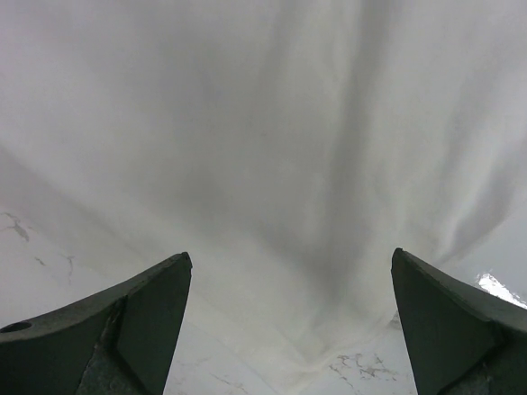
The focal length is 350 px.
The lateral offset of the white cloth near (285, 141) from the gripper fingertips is 2 mm to the left.
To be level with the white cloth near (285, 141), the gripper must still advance 54 mm.
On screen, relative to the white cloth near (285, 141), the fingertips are lower.
